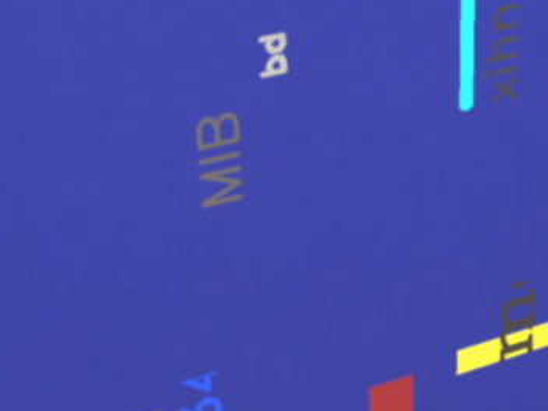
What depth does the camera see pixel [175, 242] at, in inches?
Roughly 9.4 inches.
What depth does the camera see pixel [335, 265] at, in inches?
Roughly 10.1 inches.
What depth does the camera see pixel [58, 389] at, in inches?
Roughly 9.5 inches.
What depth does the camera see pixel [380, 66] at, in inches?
Roughly 9.6 inches.
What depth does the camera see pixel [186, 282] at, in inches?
Roughly 9.6 inches.
